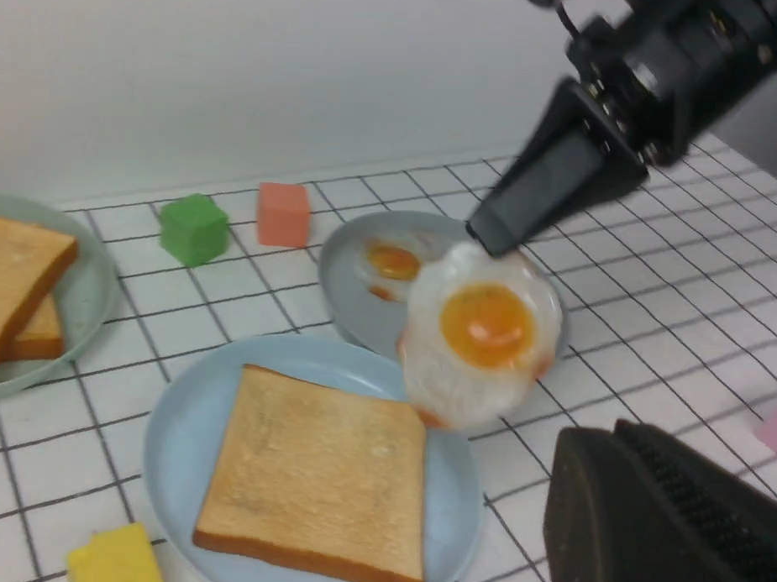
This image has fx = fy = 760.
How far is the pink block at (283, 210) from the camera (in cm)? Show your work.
Actual size ≈ 5.0 cm
Opposite edges: (281, 245), (285, 184)
Size in the image = √((285 − 281)² + (245 − 184)²) = 61 px
Depth = focal length × actual size / size in the image = 760 × 5.0 / 61 = 62.3 cm
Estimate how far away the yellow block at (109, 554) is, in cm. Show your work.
Actual size ≈ 3.7 cm
Opposite edges: (68, 554), (153, 554)
Size in the image = 153 − 68 = 85 px
Depth = focal length × actual size / size in the image = 760 × 3.7 / 85 = 33.1 cm
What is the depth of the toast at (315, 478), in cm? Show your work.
Actual size ≈ 11.6 cm
Opposite edges: (218, 454), (423, 505)
Size in the image = √((423 − 218)² + (505 − 454)²) = 211 px
Depth = focal length × actual size / size in the image = 760 × 11.6 / 211 = 41.8 cm
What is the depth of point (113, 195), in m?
0.60
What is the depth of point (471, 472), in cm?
45.3
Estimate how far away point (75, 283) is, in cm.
52.5
